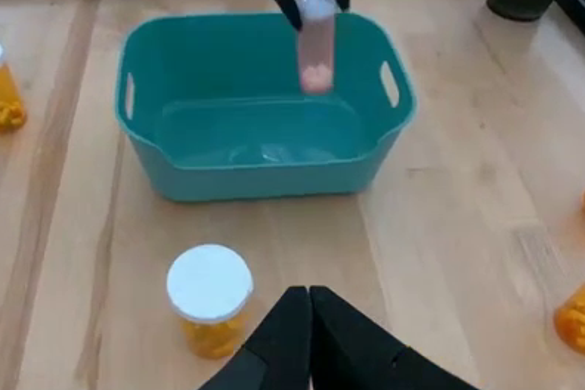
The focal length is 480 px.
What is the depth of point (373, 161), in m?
0.335
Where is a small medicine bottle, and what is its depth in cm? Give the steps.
Position in the image: (209, 284)
Opposite edges: (179, 314), (251, 284)
Size in pixels = √((251 - 179)² + (314 - 284)²) = 78 px
Actual size ≈ 4.0 cm
Depth = focal length × actual size / size in pixels = 480 × 4.0 / 78 = 24.6 cm
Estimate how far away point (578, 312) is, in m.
0.294
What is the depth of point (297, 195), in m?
0.375
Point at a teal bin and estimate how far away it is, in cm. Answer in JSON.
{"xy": [235, 138], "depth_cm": 41.1}
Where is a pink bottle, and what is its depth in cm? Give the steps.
Position in the image: (318, 0)
Opposite edges: (297, 39), (333, 40)
Size in pixels = √((333 - 297)² + (40 - 39)²) = 36 px
Actual size ≈ 2.2 cm
Depth = focal length × actual size / size in pixels = 480 × 2.2 / 36 = 29.3 cm
